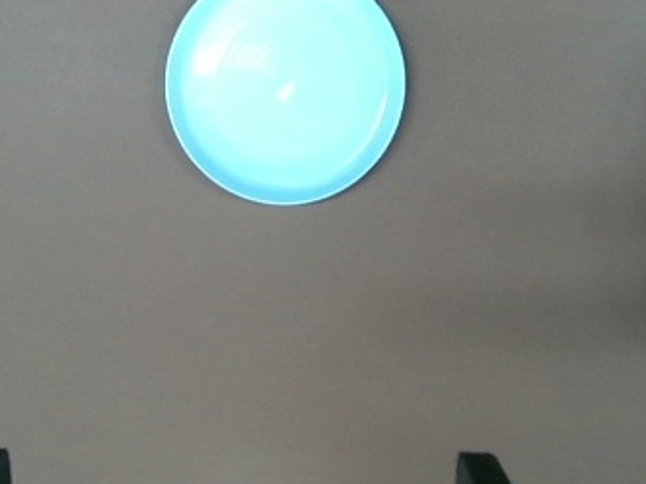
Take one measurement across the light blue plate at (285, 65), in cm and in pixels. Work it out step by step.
Actual span ≈ 18.4 cm
Opposite edges: (166, 82), (403, 82)
Apparent span = 403 - 166 = 237 px
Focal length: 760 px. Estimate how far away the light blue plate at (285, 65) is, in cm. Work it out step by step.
Depth = focal length × actual span / apparent span = 760 × 18.4 / 237 = 59.0 cm
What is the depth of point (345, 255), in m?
0.611
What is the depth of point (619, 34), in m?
0.570
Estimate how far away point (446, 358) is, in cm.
61.4
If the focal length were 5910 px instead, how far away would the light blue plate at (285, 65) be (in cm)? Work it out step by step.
Depth = focal length × actual span / apparent span = 5910 × 18.4 / 237 = 458.8 cm
